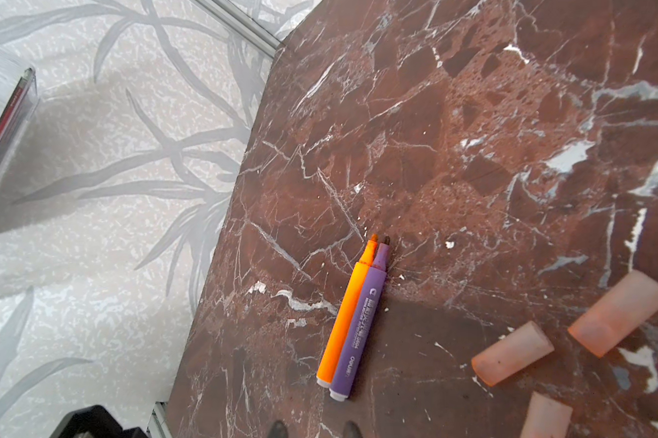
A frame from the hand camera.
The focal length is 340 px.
To land on the bare orange pen at (353, 291), should the purple pen at (343, 380) move up or down on screen?
Up
Which direction should the gripper move sideways to give the bare orange pen at (353, 291) a wide berth?
Left
Is the purple pen at (343, 380) positioned to the left of the end effector?
No
